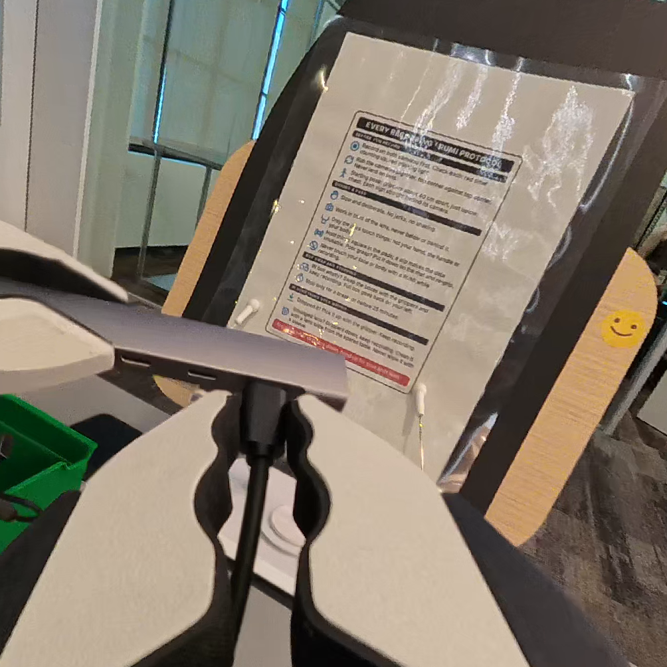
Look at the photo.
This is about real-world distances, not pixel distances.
Operator: Now find how far pixel (88,597) is from pixel (120,337). A rough figure will do.
Robot: 8 centimetres
Operator: Which is farther from the spot the photo was taken from, pixel (662,408) or pixel (88,597)?
Robot: pixel (662,408)
Operator: How far away does pixel (120,337) sit from the point where this was shot? A rough figure will do.
Robot: 14 centimetres
Operator: Which one's nearer, pixel (58,333) or pixel (633,115)?
Robot: pixel (58,333)
Operator: I'd like the distance from the camera to pixel (582,42). A rough figure will do.
Robot: 48 centimetres
Operator: What's the depth to pixel (654,190)? A rough figure will do.
Robot: 39 centimetres
